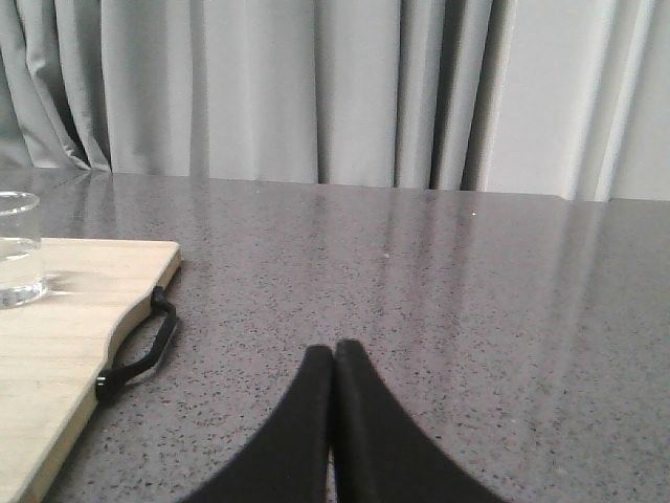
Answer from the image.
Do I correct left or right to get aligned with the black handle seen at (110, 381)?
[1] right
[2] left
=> [2] left
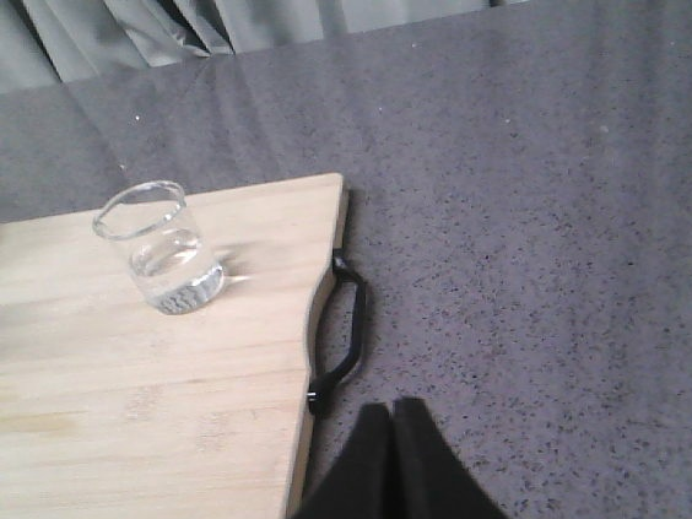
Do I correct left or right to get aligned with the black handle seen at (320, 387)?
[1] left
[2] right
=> [1] left
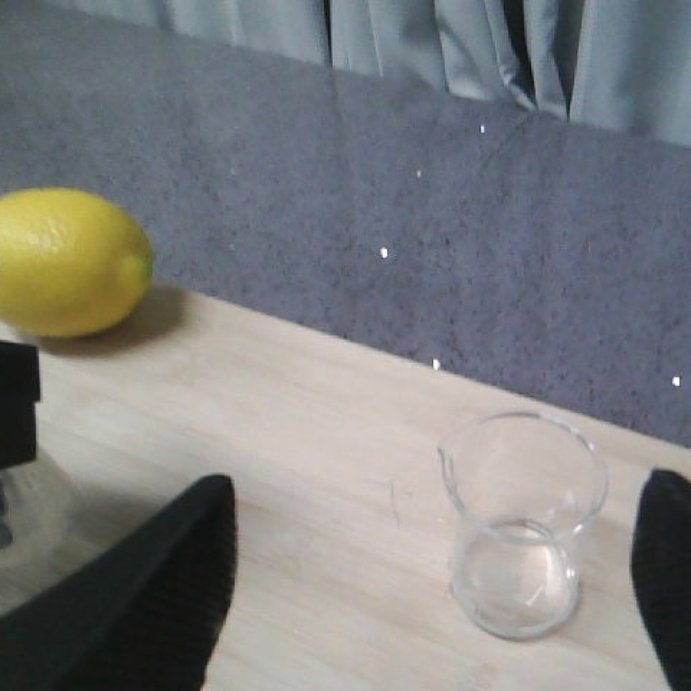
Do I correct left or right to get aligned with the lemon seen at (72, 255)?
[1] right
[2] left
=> [2] left
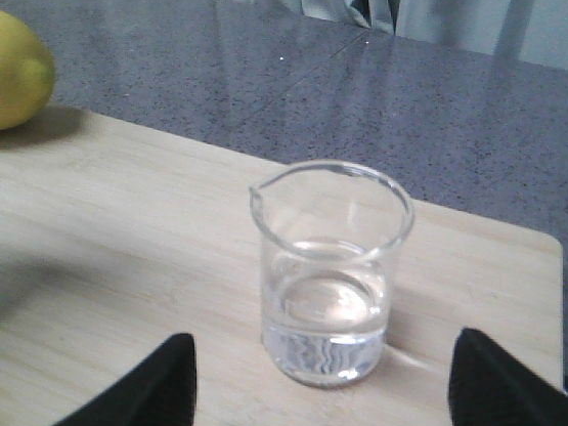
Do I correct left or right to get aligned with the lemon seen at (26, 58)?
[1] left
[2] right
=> [1] left
